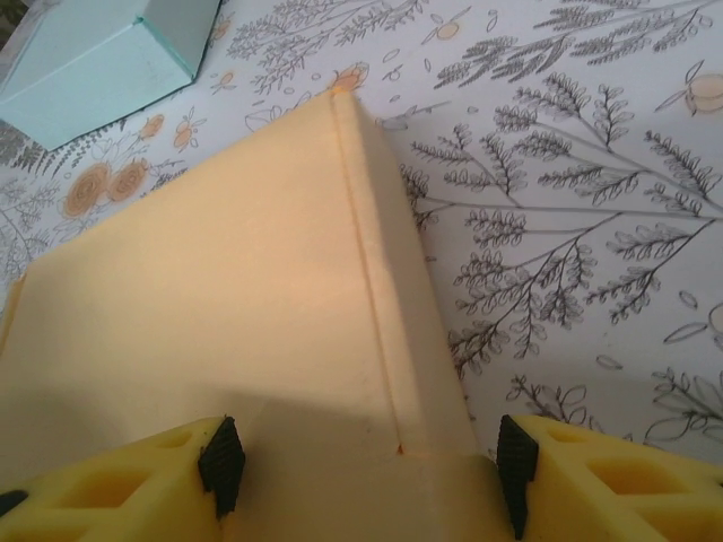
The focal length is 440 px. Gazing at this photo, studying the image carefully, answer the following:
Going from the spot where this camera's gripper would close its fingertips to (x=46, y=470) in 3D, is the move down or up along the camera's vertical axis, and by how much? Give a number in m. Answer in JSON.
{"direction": "down", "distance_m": 0.018}

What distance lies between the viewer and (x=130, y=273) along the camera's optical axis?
133 mm

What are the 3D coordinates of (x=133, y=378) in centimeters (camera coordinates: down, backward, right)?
(2.9, -11.7, -6.2)

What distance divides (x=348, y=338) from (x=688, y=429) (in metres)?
0.076

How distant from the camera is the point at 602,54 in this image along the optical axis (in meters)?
0.145

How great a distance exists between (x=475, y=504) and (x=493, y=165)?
0.103 meters

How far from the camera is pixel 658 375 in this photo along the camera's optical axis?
0.331 feet

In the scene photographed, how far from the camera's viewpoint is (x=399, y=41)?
0.195m

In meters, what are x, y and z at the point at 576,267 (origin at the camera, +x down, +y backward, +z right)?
(-0.001, -0.120, 0.058)

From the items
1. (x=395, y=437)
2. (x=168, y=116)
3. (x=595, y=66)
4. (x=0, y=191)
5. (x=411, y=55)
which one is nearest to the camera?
(x=395, y=437)

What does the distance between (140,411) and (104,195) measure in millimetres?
193

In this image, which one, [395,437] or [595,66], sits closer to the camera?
[395,437]

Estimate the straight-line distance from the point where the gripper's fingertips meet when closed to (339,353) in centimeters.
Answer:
1.9

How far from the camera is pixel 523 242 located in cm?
13.0

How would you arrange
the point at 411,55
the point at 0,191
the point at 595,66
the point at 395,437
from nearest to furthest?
the point at 395,437
the point at 595,66
the point at 411,55
the point at 0,191

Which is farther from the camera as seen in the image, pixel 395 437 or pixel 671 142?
pixel 671 142

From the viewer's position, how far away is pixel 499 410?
4.46 inches

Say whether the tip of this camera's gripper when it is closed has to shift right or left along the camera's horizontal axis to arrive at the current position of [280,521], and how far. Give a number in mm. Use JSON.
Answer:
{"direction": "left", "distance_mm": 18}

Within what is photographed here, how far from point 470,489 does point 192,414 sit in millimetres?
65

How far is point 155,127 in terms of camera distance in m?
0.266

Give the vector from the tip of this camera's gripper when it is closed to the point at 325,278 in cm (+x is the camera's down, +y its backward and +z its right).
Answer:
(-3.4, -1.0, -1.0)

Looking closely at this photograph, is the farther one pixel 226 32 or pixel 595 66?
pixel 226 32

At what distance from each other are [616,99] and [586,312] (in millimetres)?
70

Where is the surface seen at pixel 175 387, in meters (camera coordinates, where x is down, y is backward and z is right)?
(0.029, -0.110, -0.047)

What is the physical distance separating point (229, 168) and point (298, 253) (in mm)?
42

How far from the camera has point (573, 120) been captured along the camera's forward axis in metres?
0.139

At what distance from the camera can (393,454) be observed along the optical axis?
0.084 meters
